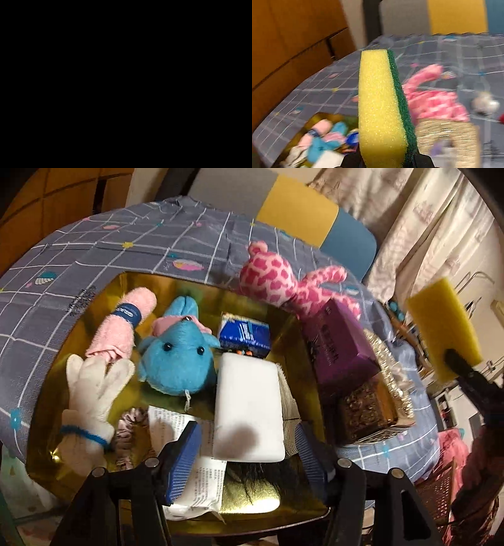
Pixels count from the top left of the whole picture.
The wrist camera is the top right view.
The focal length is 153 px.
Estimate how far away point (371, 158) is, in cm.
8.2
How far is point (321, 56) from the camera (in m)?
1.19
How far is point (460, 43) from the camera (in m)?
0.70
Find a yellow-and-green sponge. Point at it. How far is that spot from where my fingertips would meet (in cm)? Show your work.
Where the fingertips would meet: pixel (387, 143), depth ≈ 12.9 cm
Yellow-and-green sponge: pixel (383, 111), depth ≈ 8.7 cm
Forward = object depth - fingertip depth = 8.7 - 12.9 = -4.2 cm
Right of the fingertips ≈ -0.3 cm
Down from the fingertips ≈ -3.0 cm
Total distance = √(forward² + right² + down²) = √((-4.2)² + (-0.3)² + (-3.0)²) = 5.2 cm
